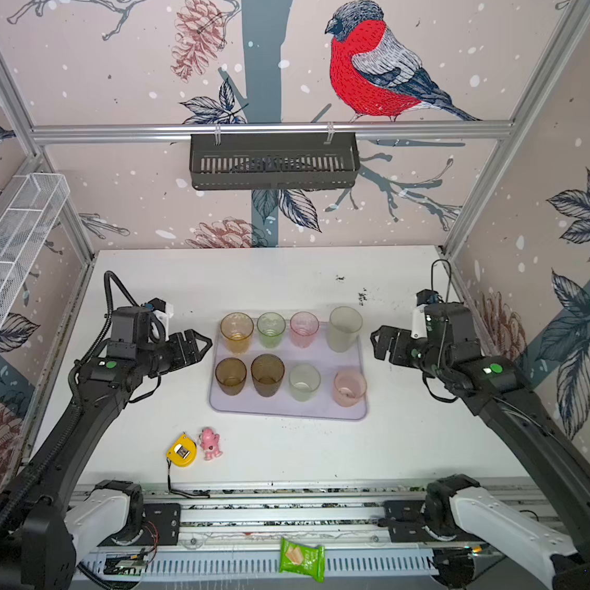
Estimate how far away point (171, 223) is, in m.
1.189
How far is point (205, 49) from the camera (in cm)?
83.7
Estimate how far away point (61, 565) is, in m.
0.413
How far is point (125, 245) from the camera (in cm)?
124.4
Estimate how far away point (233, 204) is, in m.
1.134
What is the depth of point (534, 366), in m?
0.898
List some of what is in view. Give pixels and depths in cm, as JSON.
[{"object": "pale green frosted glass", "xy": [345, 322], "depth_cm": 93.1}, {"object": "pink clear glass", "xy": [304, 328], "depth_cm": 102.1}, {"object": "green clear glass", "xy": [271, 326], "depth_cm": 100.2}, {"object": "yellow clear glass", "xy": [236, 328], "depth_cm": 95.3}, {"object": "pink toy figure", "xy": [209, 439], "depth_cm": 83.0}, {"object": "yellow tape measure", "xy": [181, 451], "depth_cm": 81.5}]
